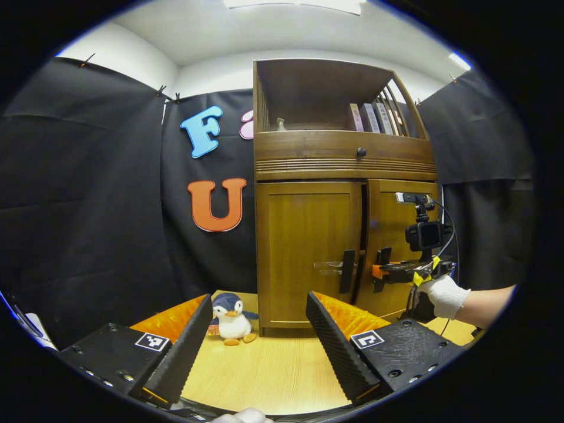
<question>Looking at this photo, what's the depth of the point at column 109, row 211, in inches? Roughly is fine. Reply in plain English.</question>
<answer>Looks like 20 in.</answer>
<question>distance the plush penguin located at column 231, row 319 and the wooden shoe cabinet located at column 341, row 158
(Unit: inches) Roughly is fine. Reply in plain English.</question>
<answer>Best guess: 23 in.</answer>
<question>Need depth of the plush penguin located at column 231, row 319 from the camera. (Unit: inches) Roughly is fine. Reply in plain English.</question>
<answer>The plush penguin located at column 231, row 319 sits about 18 in away.</answer>
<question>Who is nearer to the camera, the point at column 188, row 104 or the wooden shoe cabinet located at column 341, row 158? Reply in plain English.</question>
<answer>The wooden shoe cabinet located at column 341, row 158, I think.</answer>
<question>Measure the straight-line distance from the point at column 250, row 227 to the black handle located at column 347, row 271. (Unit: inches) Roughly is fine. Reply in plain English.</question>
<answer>Approximately 22 in.</answer>
